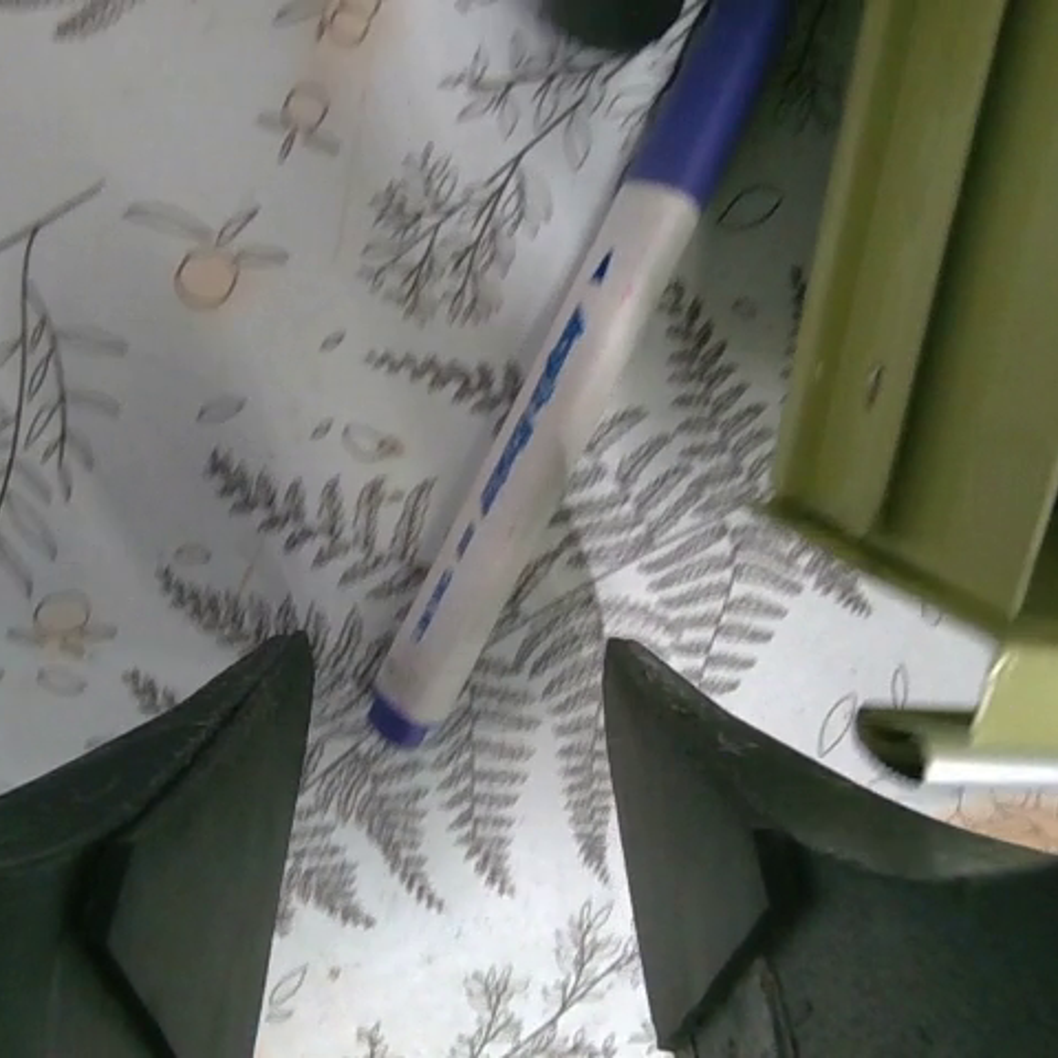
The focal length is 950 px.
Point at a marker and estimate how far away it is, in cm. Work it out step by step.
Position in the image: (686, 144)
Opposite edges: (544, 348), (613, 382)
Span in the image = sqrt((613 - 544)**2 + (382 - 348)**2) = 77 px
Actual span ~ 1.1 cm
Depth = focal length * actual span / span in the image = 950 * 1.1 / 77 = 13.6 cm
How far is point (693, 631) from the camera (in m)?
0.163
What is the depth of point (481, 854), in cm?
16.8
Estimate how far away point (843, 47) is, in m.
0.142
